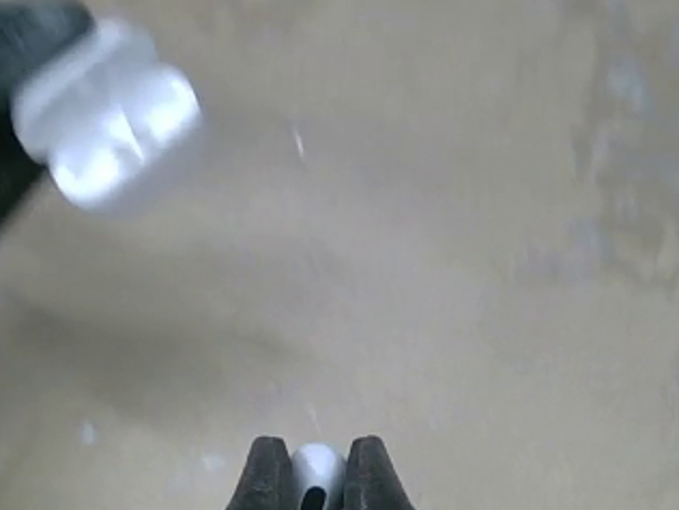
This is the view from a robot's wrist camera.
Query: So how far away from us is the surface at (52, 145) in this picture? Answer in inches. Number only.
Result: 9.6
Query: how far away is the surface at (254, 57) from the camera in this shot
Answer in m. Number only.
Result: 0.392
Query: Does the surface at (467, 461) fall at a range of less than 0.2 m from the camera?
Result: No.
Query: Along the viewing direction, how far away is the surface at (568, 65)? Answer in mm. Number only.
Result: 369
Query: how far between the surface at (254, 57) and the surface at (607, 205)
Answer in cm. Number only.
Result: 16.7
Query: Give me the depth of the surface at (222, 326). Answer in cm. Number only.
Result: 34.5
